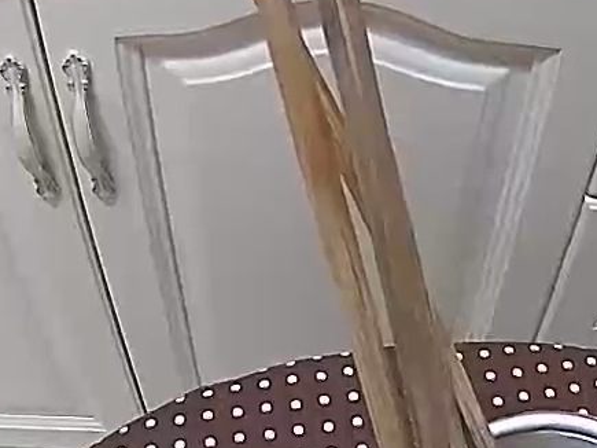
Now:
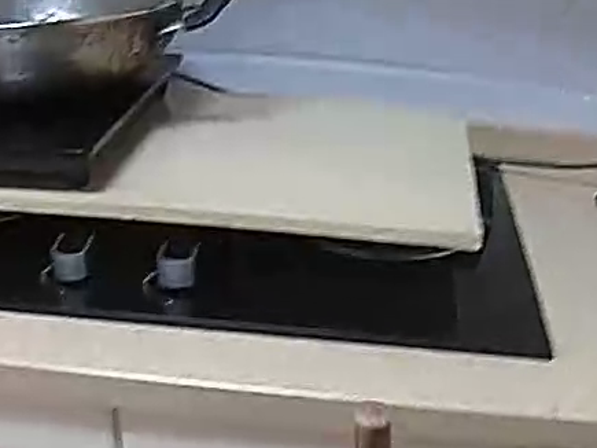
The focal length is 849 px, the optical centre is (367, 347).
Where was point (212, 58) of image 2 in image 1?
out of view
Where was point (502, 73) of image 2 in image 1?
out of view
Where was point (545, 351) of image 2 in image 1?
out of view
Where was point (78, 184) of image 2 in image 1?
out of view
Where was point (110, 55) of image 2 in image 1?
out of view
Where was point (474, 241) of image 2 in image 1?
out of view
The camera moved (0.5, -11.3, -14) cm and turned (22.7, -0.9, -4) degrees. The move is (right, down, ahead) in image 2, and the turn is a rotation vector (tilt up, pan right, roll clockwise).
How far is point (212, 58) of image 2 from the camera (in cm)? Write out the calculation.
Match in image 1: out of view, so can't triangulate
Depth ≈ 108.2 cm
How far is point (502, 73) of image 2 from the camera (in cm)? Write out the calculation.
Match in image 1: out of view, so can't triangulate
Depth ≈ 107.9 cm
